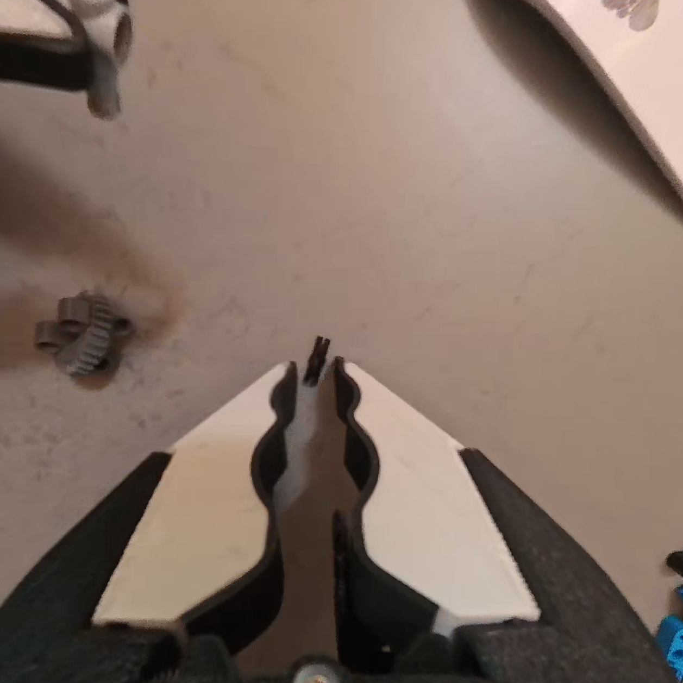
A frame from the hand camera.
> Can you tell if the spot at pixel [64, 419] is closer to the camera than the spot at pixel [242, 644]? (yes/no)
no
> Can you tell if the dark grey gear assembly at [80, 334] is closer to the camera than the spot at pixel [379, 548]? (yes/no)
no
> the tiny black pin at [318, 356] further than 9 cm from cam
(yes/no)
yes
> i need the depth for the spot at pixel [507, 145]
14.9 cm
